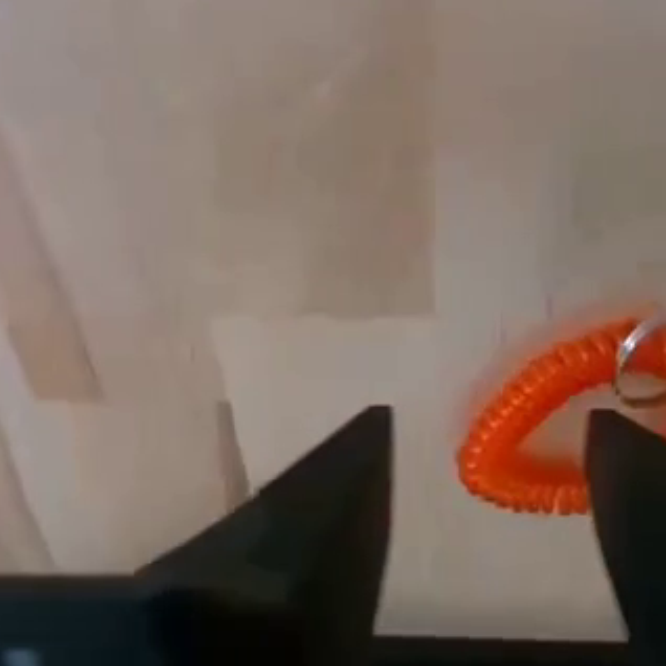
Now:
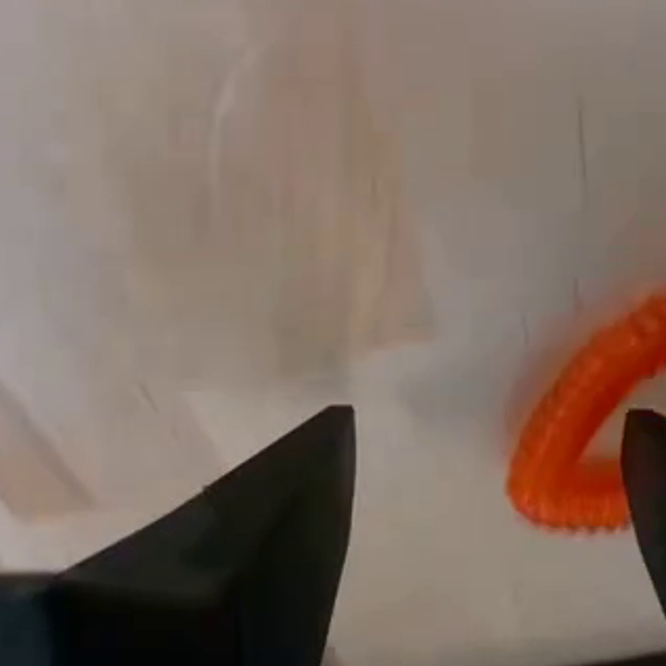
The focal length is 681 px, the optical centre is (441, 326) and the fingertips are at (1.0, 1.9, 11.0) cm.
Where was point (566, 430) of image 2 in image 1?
[516, 417]
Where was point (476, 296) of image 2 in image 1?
[472, 291]
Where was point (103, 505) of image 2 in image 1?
[110, 402]
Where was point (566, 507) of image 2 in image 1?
[499, 483]
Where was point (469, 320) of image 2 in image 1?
[462, 309]
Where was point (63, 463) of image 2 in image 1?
[89, 356]
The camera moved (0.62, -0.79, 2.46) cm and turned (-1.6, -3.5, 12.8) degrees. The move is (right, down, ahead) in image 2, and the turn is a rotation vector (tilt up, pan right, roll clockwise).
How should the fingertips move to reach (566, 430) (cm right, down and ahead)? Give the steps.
Same point in image 1: (516, 417)
Lens distortion: small
Without the rotation = (516, 417) rotated by (1.6, 3.5, -12.8) degrees = (574, 375)
Shift in y = 375 - 430 = -55 px
Pixels from centre = 375 - 326 = 49 px
Depth = (focal length * move down - pixels from centre * move ahead) / shift = (681 * (-0.79) - 49 * 2.46) / (-55) = (-537.99 - 120.54) / (-55) = -658.53 / (-55) = 12.0 cm
Right of the camera = (x - centre x) * depth / focal length = (566 - 441) * 12.0 / 681 = 2.2 cm
Down from the camera = (y - centre y) * depth / focal length = (430 - 326) * 12.0 / 681 = 1.8 cm
Offset = (right, down, depth) - fingertips = (2.2, 1.8, 12.0) - (1.0, 1.9, 11.0) = (1.2, -0.1, 1.0) cm
Between the fingers? maybe
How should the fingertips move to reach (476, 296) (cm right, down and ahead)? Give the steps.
Same point in image 1: (472, 291)
Lens distortion: small
Without the rotation = (472, 291) rotated by (1.6, 3.5, -12.8) degrees = (503, 261)
Shift in y = 261 - 296 = -35 px
Pixels from centre = 261 - 326 = -65 px
Depth = (focal length * move down - pixels from centre * move ahead) / shift = (681 * (-0.79) - (-65) * 2.46) / (-35) = (-537.99 - (-159.9)) / (-35) = -378.09 / (-35) = 10.8 cm
Right of the camera = (x - centre x) * depth / focal length = (476 - 441) * 10.8 / 681 = 0.6 cm
Down from the camera = (y - centre y) * depth / focal length = (296 - 326) * 10.8 / 681 = -0.5 cm
Offset = (right, down, depth) - fingertips = (0.6, -0.5, 10.8) - (1.0, 1.9, 11.0) = (-0.4, -2.4, -0.2) cm
Between the fingers? no
